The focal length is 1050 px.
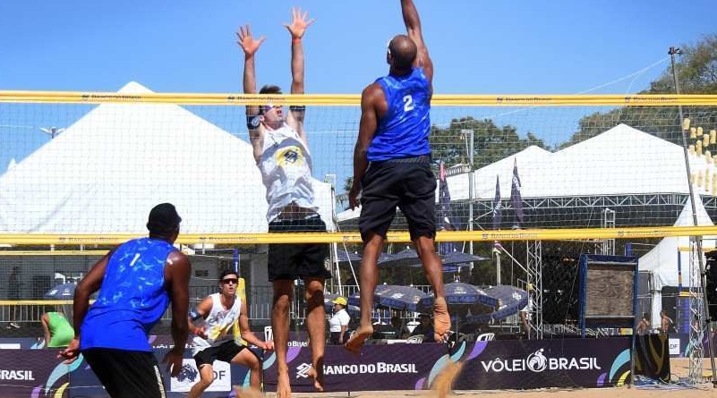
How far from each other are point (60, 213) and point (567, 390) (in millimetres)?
6993

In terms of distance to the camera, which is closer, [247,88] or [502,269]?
[247,88]

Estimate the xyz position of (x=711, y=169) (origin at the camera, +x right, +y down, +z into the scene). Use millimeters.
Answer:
(3715, -312, 10970)

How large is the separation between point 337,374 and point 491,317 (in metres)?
5.93

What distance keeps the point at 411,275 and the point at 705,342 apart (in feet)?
30.5

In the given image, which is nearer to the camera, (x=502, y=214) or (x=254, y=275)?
(x=502, y=214)

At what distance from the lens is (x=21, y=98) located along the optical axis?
9040 millimetres

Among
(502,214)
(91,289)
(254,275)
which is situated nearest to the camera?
(91,289)

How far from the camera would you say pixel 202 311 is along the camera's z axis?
921cm

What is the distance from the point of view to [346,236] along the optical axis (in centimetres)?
941

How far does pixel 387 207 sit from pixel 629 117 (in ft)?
16.7

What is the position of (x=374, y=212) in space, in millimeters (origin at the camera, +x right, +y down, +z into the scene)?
(97, 80, 6257)

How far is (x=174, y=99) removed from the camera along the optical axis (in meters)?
8.92

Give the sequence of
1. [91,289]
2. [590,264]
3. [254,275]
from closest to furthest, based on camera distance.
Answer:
[91,289] < [590,264] < [254,275]

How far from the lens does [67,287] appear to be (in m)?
16.2

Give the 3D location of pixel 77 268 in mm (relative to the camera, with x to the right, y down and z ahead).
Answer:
(-4364, 1086, 16360)

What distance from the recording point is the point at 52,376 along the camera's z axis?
1316 centimetres

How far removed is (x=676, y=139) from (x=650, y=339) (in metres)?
4.18

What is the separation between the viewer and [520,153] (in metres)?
10.1

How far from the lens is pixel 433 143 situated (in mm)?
10150

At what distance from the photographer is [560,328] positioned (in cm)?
1922

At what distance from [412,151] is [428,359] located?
7.83 metres

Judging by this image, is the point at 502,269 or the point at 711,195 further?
the point at 502,269
